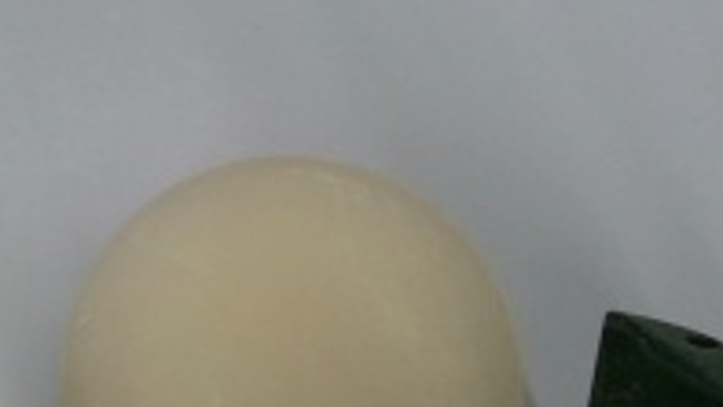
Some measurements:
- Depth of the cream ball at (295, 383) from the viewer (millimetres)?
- About 106 millimetres from the camera.
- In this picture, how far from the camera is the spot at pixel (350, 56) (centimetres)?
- About 16.8 centimetres.
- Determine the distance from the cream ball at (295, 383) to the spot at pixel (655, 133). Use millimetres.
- The distance is about 98 millimetres.
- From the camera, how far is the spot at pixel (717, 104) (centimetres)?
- Roughly 17.5 centimetres from the viewpoint.
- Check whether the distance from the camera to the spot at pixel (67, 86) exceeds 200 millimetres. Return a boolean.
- false
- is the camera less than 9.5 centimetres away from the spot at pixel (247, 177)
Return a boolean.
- false
